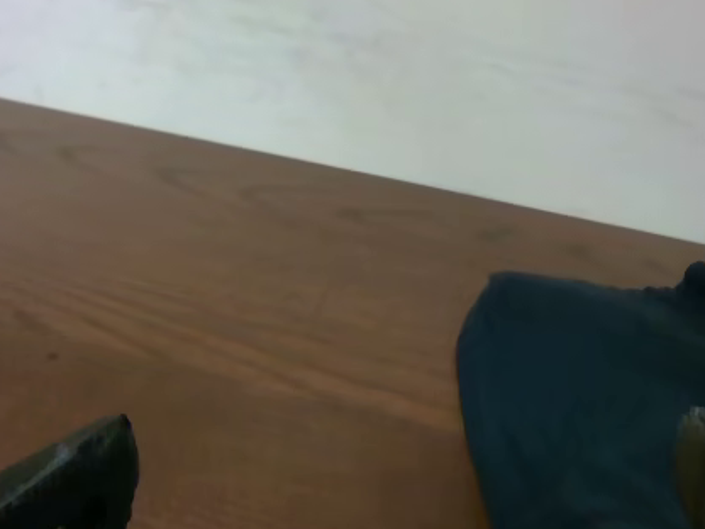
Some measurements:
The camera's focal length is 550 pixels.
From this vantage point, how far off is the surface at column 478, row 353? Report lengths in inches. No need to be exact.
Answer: 14
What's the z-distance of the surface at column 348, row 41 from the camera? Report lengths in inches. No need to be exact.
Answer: 21
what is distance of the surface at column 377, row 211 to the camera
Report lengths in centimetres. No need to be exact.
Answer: 54
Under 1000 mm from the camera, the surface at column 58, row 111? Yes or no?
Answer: yes
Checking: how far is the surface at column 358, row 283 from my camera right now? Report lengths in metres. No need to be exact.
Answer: 0.44
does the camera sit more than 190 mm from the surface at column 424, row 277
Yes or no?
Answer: yes
